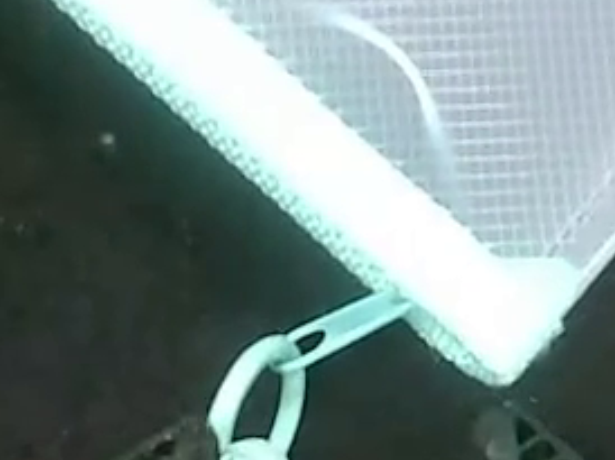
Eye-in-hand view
<question>What distance is the spot at (274, 409) from the camera at, in mm?</question>
<answer>144 millimetres.</answer>
<question>What distance is the spot at (234, 198) from the camera at, in mm?</question>
<answer>144 millimetres.</answer>
<question>Checking: how far is the spot at (295, 108) from my camera right now, in mm?</question>
<answer>131 millimetres.</answer>
<question>What's the distance to the spot at (586, 214) from the camera position, in mm?</question>
<answer>149 millimetres.</answer>
<question>depth from camera for the spot at (351, 348)
In mm, please.</question>
<answer>146 millimetres.</answer>
<question>Tell me the distance from the camera to the spot at (290, 263). In mm, please.</question>
<answer>145 millimetres.</answer>
<question>Tell me the distance from the viewpoint to the spot at (575, 122). In mm, please.</question>
<answer>150 millimetres.</answer>
